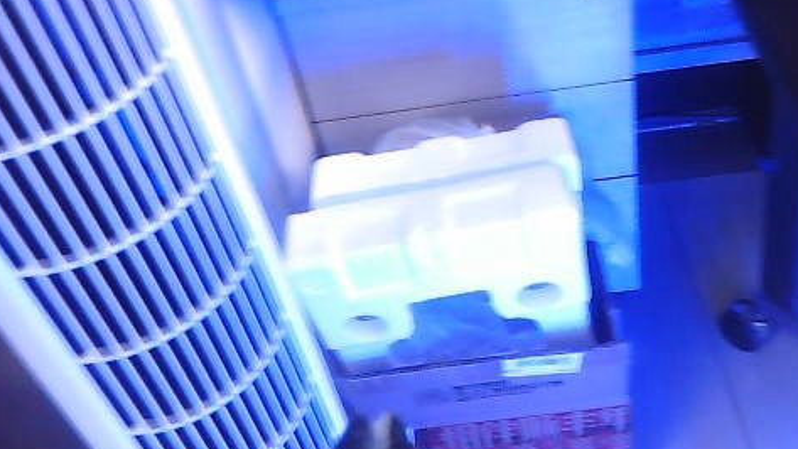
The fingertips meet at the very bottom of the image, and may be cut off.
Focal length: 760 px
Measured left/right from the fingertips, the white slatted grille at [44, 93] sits 16.9 centimetres left.
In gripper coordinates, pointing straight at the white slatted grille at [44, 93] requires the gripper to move down.
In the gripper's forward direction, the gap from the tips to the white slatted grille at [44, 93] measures 23.0 centimetres.
